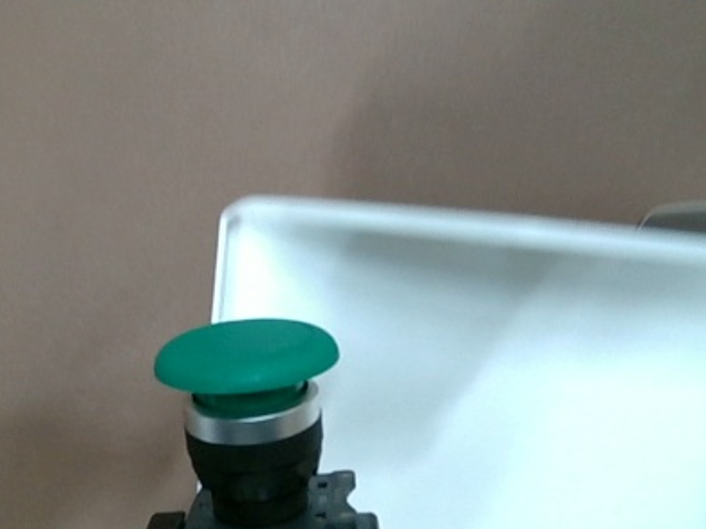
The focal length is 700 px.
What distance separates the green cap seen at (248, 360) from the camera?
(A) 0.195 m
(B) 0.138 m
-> B
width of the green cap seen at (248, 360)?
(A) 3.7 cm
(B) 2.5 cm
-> A
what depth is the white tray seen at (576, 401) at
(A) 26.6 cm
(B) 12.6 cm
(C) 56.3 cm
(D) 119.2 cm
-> A
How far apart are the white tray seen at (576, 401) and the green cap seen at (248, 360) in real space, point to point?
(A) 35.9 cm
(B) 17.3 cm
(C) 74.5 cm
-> B
